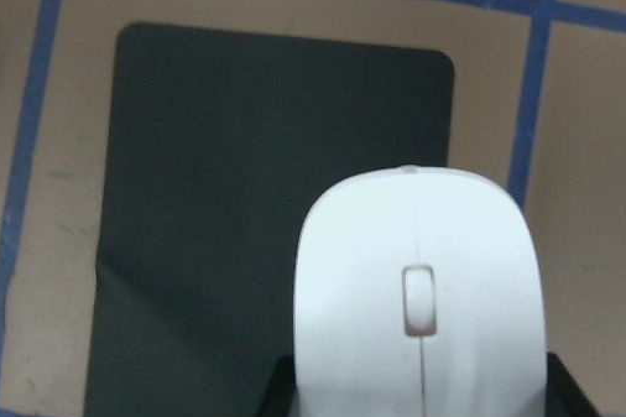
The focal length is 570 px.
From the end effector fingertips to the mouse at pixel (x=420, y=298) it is 39 millimetres.
